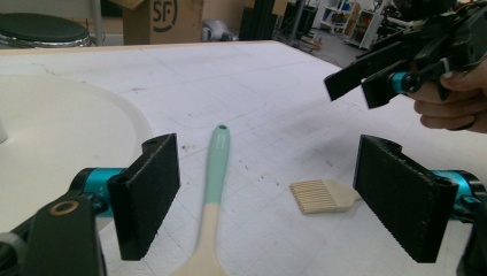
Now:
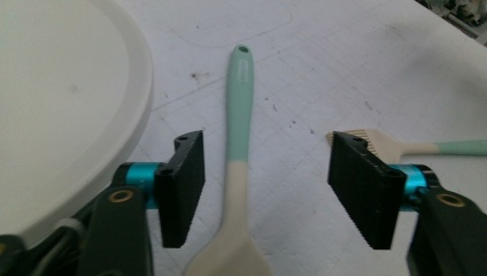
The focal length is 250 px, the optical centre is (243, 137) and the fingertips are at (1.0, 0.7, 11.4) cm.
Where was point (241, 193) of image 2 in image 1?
[213, 225]
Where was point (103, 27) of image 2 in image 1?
[120, 117]
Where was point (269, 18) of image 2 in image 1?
[246, 105]
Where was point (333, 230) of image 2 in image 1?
[292, 258]
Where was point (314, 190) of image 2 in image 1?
[276, 226]
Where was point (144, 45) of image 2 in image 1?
[147, 128]
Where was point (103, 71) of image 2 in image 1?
[117, 145]
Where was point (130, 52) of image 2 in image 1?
[137, 132]
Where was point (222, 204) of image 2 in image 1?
[197, 235]
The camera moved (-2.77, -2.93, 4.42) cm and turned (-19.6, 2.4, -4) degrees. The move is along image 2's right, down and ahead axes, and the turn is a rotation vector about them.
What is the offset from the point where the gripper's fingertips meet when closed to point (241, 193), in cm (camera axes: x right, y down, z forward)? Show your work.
In image 1: (213, 225)
Lens distortion: small
Corrected for the turn = (213, 225) rotated by (19.6, -2.4, 4) degrees = (201, 134)
Parallax in y = 134 − 193 = -59 px
Pixels from centre = 134 − 137 = -3 px
Depth = (focal length × move down − pixels from centre × move ahead) / parallax = (250 × (-2.93) − (-3) × 4.42) / (-59) = (-732.5 − (-13.26)) / (-59) = -719.24 / (-59) = 12.2 cm
Right of the camera = (x − centre x) × depth / focal length = (241 − 243) × 12.2 / 250 = -0.1 cm
Down from the camera = (y − centre y) × depth / focal length = (193 − 137) × 12.2 / 250 = 2.7 cm
Offset = (right, down, depth) − fingertips = (-0.1, 2.7, 12.2) − (1.0, 0.7, 11.4) = (-1.1, 2.0, 0.8) cm
Between the fingers? no
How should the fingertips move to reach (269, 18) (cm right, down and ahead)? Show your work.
In image 1: (246, 105)
Lens distortion: small
Corrected for the turn = (246, 105) rotated by (19.6, -2.4, 4) degrees = (241, 10)
Parallax in x = 241 − 269 = -28 px
Pixels from centre = 241 − 243 = -2 px
Depth = (focal length × move right − pixels from centre × move ahead) / parallax = (250 × (-2.77) − (-2) × 4.42) / (-28) = (-692.5 − (-8.84)) / (-28) = -683.66 / (-28) = 24.4 cm
Right of the camera = (x − centre x) × depth / focal length = (269 − 243) × 24.4 / 250 = 2.5 cm
Down from the camera = (y − centre y) × depth / focal length = (18 − 137) × 24.4 / 250 = -11.6 cm
Offset = (right, down, depth) − fingertips = (2.5, -11.6, 24.4) − (1.0, 0.7, 11.4) = (1.5, -12.3, 13.0) cm
Between the fingers? no
